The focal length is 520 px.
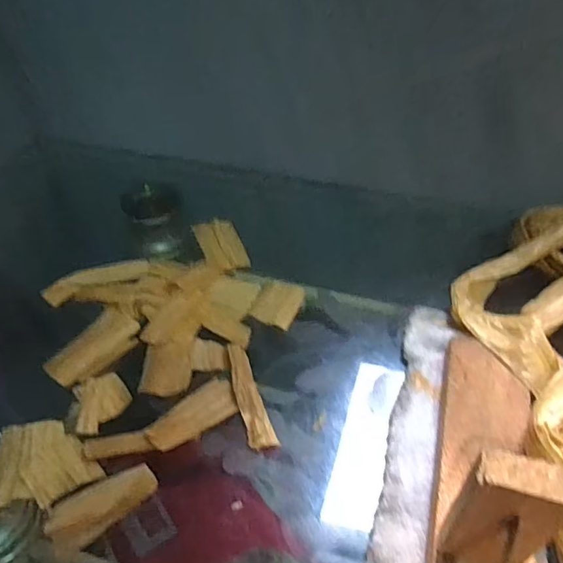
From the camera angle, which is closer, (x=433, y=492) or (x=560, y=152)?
(x=433, y=492)

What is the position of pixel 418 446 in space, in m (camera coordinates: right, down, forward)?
(0.099, 0.120, 0.369)

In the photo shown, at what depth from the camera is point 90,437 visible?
1.203 ft

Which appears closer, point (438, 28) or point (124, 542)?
point (438, 28)

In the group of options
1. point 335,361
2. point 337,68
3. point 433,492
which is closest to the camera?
point 433,492

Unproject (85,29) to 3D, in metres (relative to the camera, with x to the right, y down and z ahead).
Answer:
(-0.206, -0.261, 0.564)

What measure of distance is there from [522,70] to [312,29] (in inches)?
7.41

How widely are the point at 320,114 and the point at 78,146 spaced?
0.31 m

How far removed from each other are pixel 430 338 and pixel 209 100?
0.35m

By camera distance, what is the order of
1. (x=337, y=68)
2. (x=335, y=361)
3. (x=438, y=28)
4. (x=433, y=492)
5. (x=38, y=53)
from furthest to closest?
(x=38, y=53), (x=337, y=68), (x=438, y=28), (x=335, y=361), (x=433, y=492)

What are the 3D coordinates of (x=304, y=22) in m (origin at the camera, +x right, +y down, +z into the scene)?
(0.020, -0.235, 0.500)

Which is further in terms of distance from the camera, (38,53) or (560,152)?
(38,53)

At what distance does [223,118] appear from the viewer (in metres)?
0.59

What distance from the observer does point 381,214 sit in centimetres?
60.2

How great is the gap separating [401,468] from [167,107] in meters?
0.46

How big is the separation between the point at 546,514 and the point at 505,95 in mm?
380

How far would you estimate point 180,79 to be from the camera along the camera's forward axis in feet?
1.90

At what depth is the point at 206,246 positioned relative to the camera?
1.675ft

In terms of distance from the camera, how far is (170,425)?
1.214 ft

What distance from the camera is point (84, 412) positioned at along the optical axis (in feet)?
1.23

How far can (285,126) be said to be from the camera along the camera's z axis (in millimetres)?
572

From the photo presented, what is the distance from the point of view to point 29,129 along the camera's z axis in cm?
62.2

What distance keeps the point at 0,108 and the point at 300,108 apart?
335 millimetres
